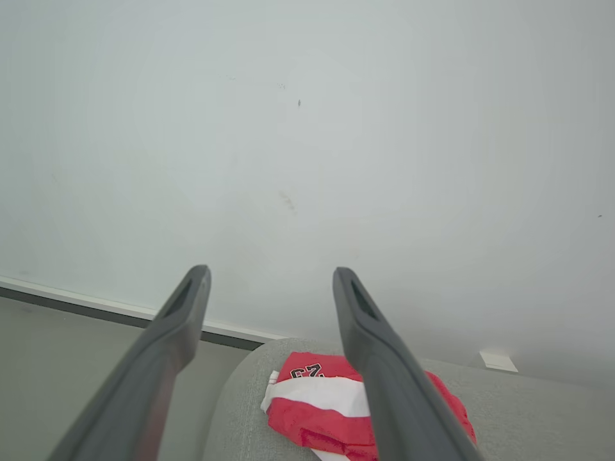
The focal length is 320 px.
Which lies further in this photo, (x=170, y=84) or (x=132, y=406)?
(x=170, y=84)

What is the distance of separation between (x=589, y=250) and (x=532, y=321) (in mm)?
190

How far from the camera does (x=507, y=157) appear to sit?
1.647ft

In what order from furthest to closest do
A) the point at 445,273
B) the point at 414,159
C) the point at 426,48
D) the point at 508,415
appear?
1. the point at 445,273
2. the point at 414,159
3. the point at 426,48
4. the point at 508,415

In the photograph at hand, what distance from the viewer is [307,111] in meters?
0.472

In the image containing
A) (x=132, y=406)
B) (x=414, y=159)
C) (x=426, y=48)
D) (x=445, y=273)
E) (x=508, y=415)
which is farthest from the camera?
(x=445, y=273)

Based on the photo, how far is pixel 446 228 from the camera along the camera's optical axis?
0.572 m

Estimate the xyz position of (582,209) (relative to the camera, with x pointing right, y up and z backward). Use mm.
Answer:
(446, 34, -542)

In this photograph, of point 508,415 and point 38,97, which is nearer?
point 508,415

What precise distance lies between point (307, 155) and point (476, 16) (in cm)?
26.8

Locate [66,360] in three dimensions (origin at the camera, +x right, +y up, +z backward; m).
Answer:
(-0.517, -0.279, -0.598)

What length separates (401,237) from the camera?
23.08 inches

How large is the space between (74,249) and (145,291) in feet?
0.560

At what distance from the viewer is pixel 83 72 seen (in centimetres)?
44.2

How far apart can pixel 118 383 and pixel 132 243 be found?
2.081ft

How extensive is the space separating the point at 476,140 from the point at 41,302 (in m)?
0.967

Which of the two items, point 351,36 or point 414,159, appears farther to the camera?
point 414,159

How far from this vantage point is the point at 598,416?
417mm

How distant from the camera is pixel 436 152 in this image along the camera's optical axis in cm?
50.1

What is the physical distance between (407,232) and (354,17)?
33.8 centimetres

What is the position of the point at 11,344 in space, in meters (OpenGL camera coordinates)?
(-0.639, -0.244, -0.586)

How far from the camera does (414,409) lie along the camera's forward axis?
61mm

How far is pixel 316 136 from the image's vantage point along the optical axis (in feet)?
1.612
